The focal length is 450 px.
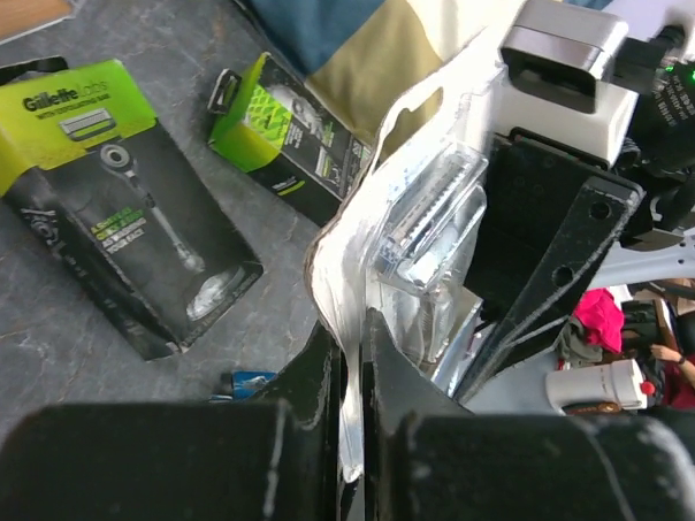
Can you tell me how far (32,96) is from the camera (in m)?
0.262

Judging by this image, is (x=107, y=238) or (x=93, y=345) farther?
(x=93, y=345)

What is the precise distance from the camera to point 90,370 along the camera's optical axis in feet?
0.963

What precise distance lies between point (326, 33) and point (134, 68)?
211mm

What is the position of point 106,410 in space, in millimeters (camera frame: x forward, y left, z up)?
(34, 18, -11)

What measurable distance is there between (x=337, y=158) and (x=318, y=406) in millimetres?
423

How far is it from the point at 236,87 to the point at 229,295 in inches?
8.26

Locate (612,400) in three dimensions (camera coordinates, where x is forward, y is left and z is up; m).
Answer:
(0.790, -0.476, -0.252)

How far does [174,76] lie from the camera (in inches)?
16.07

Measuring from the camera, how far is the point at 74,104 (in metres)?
0.280

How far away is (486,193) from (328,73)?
364 mm

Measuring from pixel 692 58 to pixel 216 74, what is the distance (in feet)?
1.273

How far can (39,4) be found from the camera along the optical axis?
32.0 cm

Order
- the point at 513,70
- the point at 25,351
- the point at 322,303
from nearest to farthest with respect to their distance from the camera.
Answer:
the point at 322,303 < the point at 513,70 < the point at 25,351

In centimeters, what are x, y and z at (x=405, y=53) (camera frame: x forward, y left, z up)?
(50.2, -6.5, 23.2)

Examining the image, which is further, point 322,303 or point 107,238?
point 107,238

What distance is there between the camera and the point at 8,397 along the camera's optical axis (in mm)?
259

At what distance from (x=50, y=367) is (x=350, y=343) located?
0.250 metres

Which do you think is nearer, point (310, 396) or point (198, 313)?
point (310, 396)

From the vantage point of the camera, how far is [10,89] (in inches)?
10.02

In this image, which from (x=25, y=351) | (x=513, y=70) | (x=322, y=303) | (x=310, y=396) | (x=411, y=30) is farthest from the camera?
(x=411, y=30)

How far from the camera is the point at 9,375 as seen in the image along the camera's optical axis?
0.858 ft

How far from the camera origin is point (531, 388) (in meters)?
0.836
